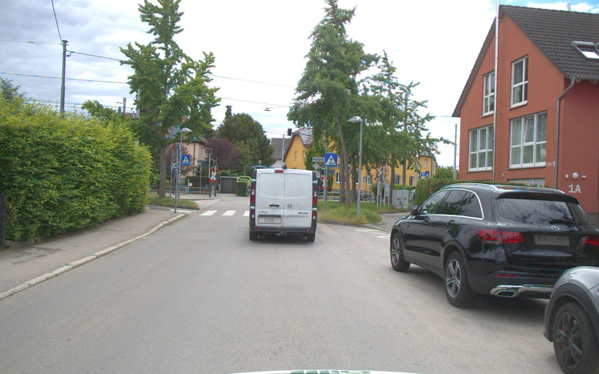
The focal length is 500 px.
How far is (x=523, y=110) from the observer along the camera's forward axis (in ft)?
74.7

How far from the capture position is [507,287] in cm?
595

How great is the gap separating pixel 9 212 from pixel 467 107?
23895 mm

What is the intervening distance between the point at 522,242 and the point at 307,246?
7.31m

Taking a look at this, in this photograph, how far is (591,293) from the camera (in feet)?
14.0

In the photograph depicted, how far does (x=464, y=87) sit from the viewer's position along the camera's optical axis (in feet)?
91.7

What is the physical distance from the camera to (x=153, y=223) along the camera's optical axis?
1728 centimetres

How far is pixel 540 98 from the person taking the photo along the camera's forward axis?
21.5 m

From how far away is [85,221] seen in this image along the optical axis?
14.2m

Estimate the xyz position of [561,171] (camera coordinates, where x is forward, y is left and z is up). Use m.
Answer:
(19.92, -10.17, 0.46)

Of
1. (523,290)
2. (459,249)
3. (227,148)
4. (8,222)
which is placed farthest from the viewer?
(227,148)

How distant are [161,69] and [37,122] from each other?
19.7 metres

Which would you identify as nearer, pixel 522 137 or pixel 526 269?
pixel 526 269

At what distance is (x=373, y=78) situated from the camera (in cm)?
3675

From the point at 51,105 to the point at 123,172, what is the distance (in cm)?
527

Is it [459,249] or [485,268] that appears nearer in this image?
[485,268]

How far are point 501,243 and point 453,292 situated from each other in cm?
107

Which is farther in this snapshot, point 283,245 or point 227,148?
point 227,148

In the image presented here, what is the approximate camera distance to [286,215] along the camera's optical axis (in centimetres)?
1314

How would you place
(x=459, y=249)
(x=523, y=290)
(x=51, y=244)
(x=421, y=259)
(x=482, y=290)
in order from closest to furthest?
1. (x=523, y=290)
2. (x=482, y=290)
3. (x=459, y=249)
4. (x=421, y=259)
5. (x=51, y=244)

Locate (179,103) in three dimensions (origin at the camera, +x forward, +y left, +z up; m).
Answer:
(28.98, 7.20, 4.43)

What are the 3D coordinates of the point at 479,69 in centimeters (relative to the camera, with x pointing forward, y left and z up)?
(2708, -940, 588)

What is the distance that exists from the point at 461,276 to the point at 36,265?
24.4 feet
